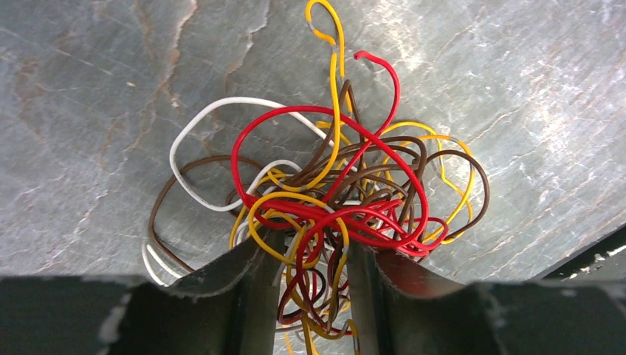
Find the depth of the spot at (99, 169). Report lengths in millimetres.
About 119 millimetres from the camera.
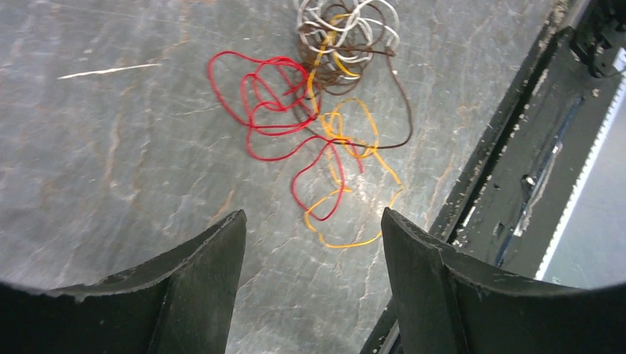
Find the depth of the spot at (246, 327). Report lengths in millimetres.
About 265 millimetres from the camera.
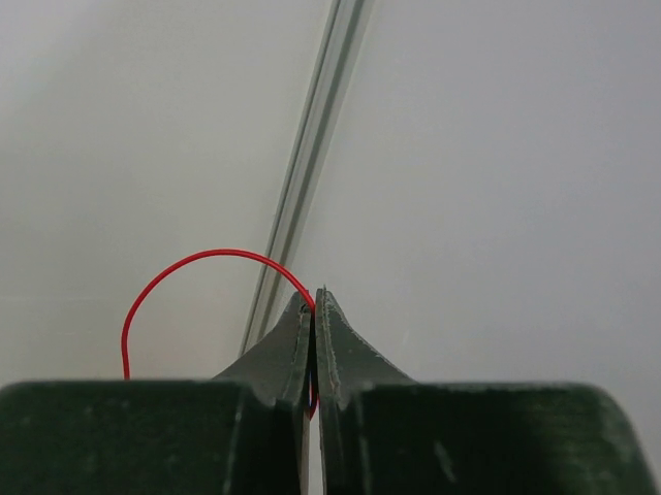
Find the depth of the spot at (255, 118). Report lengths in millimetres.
About 487 millimetres from the camera.
